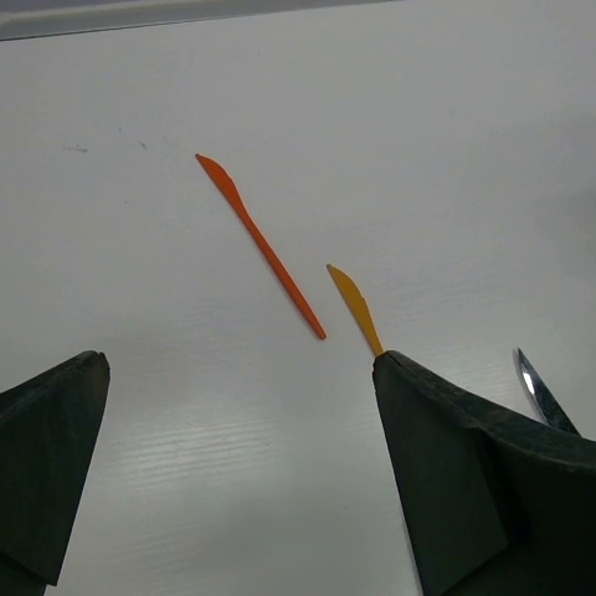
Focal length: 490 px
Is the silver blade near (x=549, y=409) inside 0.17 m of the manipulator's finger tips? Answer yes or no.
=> No
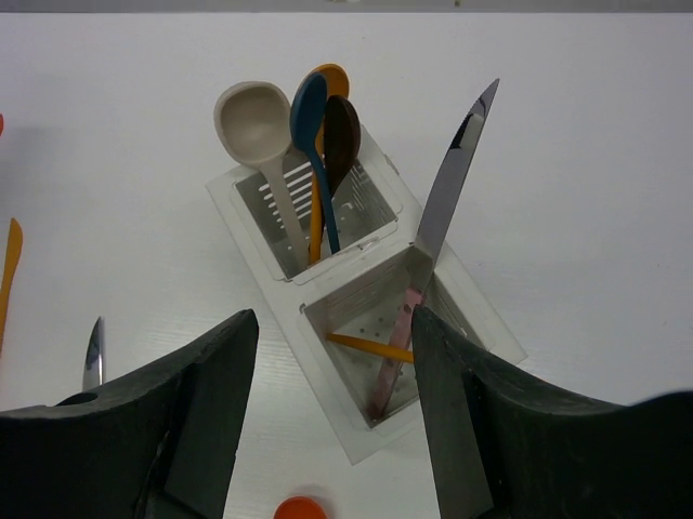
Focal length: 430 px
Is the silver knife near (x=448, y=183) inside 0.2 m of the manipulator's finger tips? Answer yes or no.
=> Yes
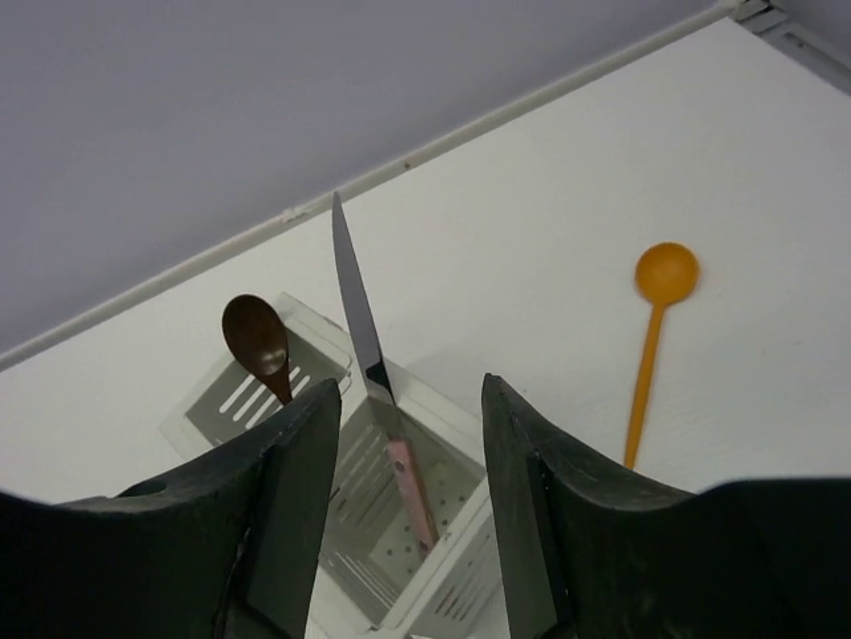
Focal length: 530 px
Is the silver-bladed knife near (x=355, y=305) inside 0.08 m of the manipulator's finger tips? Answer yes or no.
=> No
